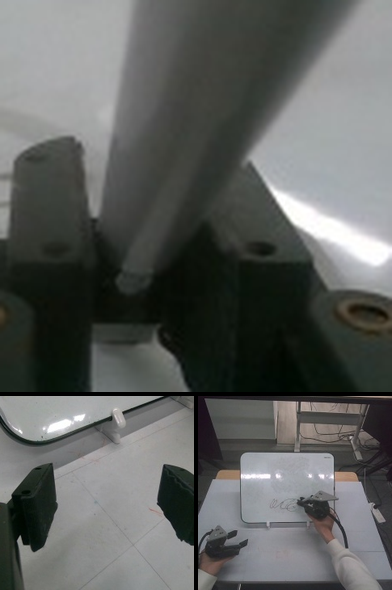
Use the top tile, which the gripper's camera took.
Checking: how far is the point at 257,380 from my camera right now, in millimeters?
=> 79
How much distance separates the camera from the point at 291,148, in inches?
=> 4.8
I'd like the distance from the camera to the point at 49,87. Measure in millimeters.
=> 141
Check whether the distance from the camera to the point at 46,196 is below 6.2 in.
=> yep
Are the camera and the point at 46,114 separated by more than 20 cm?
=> nope
